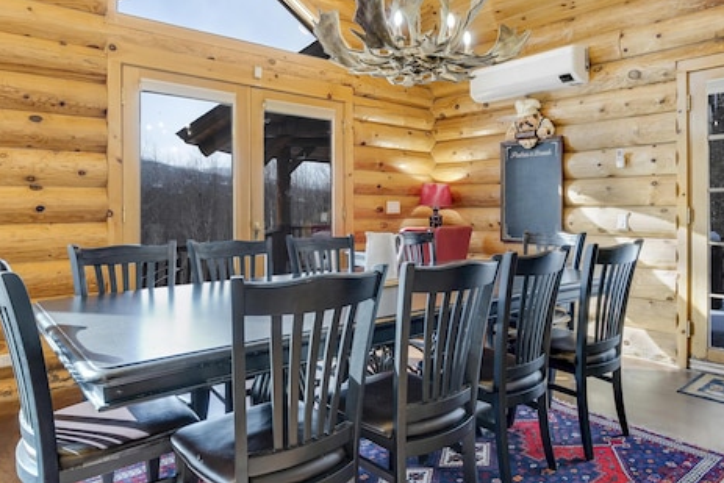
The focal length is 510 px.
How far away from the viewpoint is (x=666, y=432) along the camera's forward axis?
2777mm

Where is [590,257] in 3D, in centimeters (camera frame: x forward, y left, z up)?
(231, -104, -7)

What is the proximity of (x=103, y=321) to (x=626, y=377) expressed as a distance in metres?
3.42

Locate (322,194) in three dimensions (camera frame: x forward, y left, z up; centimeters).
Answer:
(478, 36, 44)

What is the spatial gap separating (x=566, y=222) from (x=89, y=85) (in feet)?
12.9

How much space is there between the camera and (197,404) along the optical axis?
2257mm

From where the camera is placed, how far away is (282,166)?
448 centimetres

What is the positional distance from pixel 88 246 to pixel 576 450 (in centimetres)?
326

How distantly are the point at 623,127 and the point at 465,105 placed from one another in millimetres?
1700

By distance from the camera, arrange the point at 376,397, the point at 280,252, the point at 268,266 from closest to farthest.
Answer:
the point at 376,397, the point at 268,266, the point at 280,252

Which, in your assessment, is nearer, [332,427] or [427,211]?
[332,427]

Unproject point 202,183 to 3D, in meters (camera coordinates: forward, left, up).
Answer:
(4.03, 1.25, 0.46)

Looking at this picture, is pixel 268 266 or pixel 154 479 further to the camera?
pixel 268 266

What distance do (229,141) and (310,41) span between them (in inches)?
50.8

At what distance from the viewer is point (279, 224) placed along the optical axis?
176 inches

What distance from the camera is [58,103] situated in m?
3.38

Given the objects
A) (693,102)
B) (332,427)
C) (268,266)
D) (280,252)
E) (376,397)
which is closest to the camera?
(332,427)

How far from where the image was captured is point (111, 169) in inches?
141

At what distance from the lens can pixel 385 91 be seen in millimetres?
5191

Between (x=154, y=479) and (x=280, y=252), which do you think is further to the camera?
(x=280, y=252)

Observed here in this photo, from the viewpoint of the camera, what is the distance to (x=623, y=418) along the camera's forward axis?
8.74ft

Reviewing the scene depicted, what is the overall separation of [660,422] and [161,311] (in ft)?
8.94

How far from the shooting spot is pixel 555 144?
4504 mm
